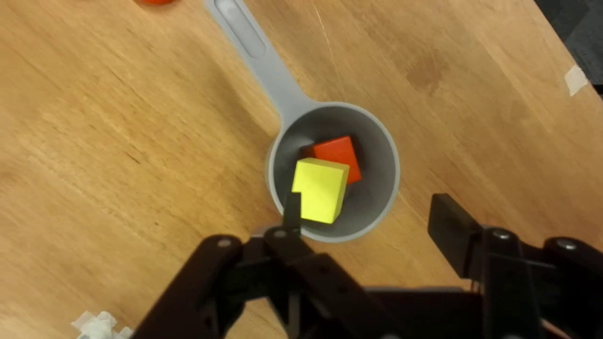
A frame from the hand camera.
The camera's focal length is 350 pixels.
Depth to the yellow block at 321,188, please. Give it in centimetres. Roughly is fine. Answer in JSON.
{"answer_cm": 22}
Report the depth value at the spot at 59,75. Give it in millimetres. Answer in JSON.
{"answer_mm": 221}
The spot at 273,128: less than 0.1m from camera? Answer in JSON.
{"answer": false}
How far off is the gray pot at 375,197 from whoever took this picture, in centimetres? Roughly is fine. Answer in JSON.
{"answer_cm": 24}
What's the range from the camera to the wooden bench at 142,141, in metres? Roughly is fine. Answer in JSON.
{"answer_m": 0.24}
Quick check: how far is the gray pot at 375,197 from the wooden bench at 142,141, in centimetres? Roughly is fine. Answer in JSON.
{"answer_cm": 17}
